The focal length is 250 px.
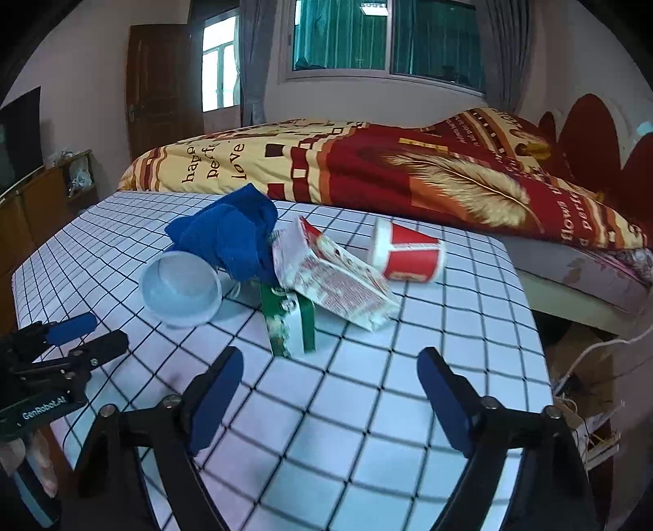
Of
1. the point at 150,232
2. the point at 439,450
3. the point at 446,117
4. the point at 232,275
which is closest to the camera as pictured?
the point at 439,450

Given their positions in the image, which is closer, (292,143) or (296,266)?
(296,266)

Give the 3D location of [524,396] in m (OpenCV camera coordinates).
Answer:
(0.173, 0.102, 0.155)

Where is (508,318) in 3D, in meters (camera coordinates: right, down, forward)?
(0.204, 0.042, 0.231)

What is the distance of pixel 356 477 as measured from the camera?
0.124 m

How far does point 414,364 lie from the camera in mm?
196

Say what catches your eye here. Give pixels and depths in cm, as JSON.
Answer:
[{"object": "green-and-white carton", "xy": [292, 323], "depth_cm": 17.8}, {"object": "crumpled blue cloth", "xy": [233, 237], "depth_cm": 18.8}, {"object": "red-and-white paper cup", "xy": [408, 255], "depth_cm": 24.9}, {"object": "red-printed carton", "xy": [335, 278], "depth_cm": 17.6}]

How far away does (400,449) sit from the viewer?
139 millimetres

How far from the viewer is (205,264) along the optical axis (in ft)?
0.656

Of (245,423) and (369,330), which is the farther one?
(369,330)

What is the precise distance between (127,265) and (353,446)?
0.403 m

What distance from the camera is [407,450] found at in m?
0.137

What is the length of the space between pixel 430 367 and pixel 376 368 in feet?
0.343

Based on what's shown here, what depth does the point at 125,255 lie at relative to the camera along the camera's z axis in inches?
12.99

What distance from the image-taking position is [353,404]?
0.555ft

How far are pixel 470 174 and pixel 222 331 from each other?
0.508 meters

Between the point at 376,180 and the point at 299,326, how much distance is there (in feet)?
1.170

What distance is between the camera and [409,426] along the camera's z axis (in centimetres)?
15.2
